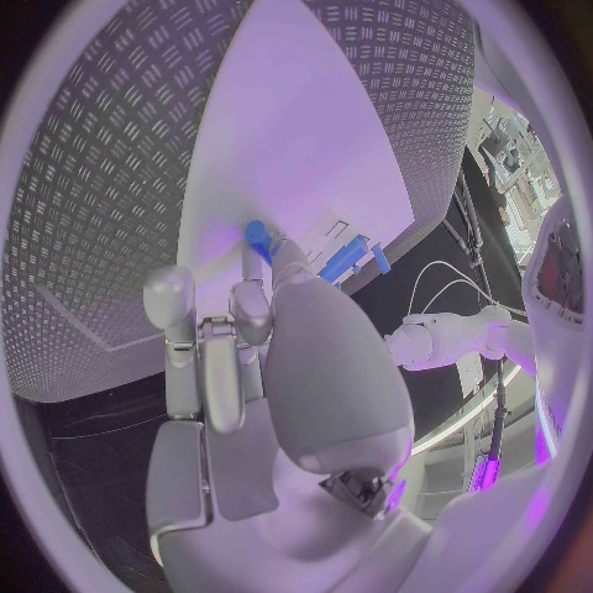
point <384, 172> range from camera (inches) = 4.7
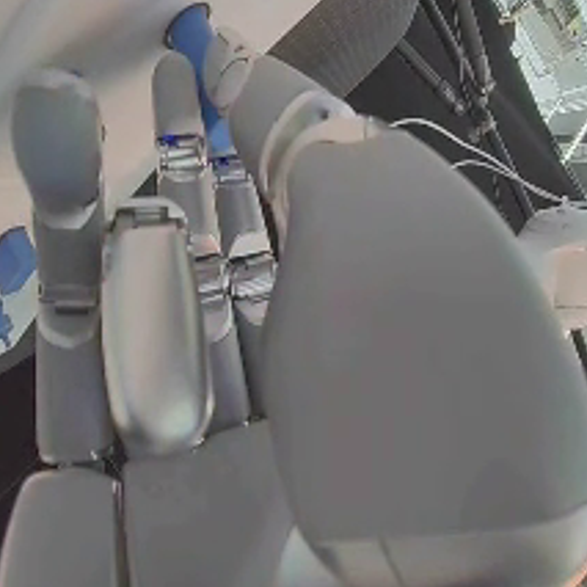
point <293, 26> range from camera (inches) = 8.3
